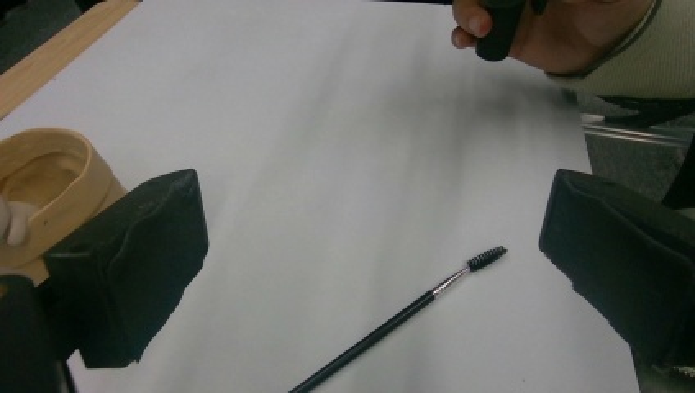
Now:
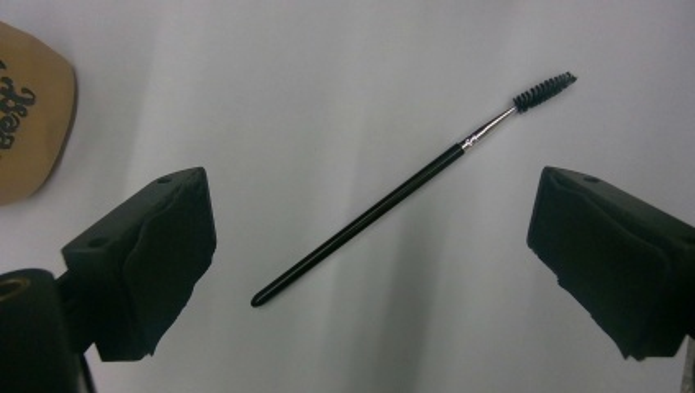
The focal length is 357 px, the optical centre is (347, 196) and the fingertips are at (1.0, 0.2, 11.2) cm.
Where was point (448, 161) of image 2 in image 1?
[423, 303]
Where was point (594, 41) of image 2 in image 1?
[514, 227]
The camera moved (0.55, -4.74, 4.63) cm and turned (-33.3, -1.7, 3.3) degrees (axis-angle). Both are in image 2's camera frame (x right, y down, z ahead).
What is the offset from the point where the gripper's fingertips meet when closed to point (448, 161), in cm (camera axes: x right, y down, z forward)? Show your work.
Match in image 1: (423, 303)
Lens distortion: small
Without the rotation = (423, 303) rotated by (33.3, 1.7, -3.3) degrees = (435, 85)
Shift in y = 85 - 161 = -76 px
Pixels from centre = 85 - 196 = -111 px
Depth = (focal length · move down - pixels from centre · move ahead) / shift = (357 · (-4.74) - (-111) · 4.63) / (-76) = (-1692.18 - (-513.93)) / (-76) = -1178.25 / (-76) = 15.5 cm
Right of the camera = (x - centre x) · depth / focal length = (448 - 347) · 15.5 / 357 = 4.4 cm
Down from the camera = (y - centre y) · depth / focal length = (161 - 196) · 15.5 / 357 = -1.5 cm
Offset = (right, down, depth) - fingertips = (4.4, -1.5, 15.5) - (1.0, 0.2, 11.2) = (3.4, -1.7, 4.3) cm
Would closing now pinch that exact spot? no
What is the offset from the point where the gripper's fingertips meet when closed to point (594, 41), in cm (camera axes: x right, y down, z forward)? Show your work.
Match in image 1: (514, 227)
Lens distortion: small
Without the rotation = (514, 227) rotated by (33.3, 1.7, -3.3) degrees = (547, -10)
Shift in y = -10 - 41 = -51 px
Pixels from centre = -10 - 196 = -206 px
Depth = (focal length · move down - pixels from centre · move ahead) / shift = (357 · (-4.74) - (-206) · 4.63) / (-51) = (-1692.18 - (-953.78)) / (-51) = -738.4 / (-51) = 14.5 cm
Right of the camera = (x - centre x) · depth / focal length = (594 - 347) · 14.5 / 357 = 10.0 cm
Down from the camera = (y - centre y) · depth / focal length = (41 - 196) · 14.5 / 357 = -6.3 cm
Offset = (right, down, depth) - fingertips = (10.0, -6.3, 14.5) - (1.0, 0.2, 11.2) = (9.0, -6.5, 3.3) cm
Would closing now pinch that exact spot? no
